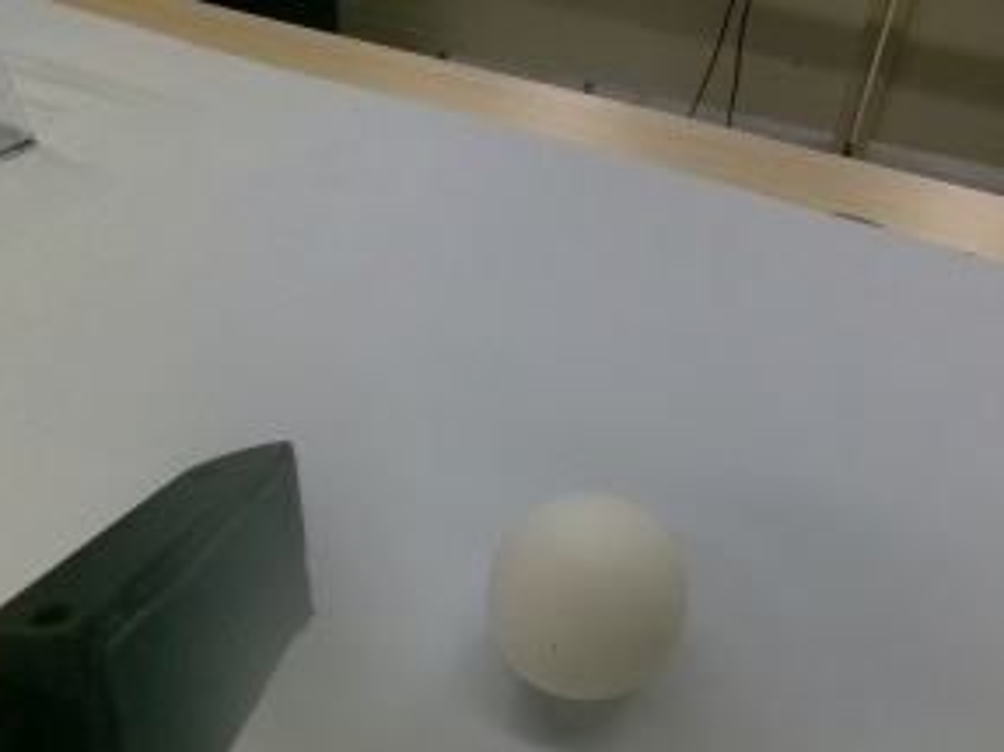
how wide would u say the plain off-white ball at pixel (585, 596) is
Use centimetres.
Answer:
3.8 centimetres
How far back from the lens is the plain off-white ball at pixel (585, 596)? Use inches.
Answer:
5.5 inches
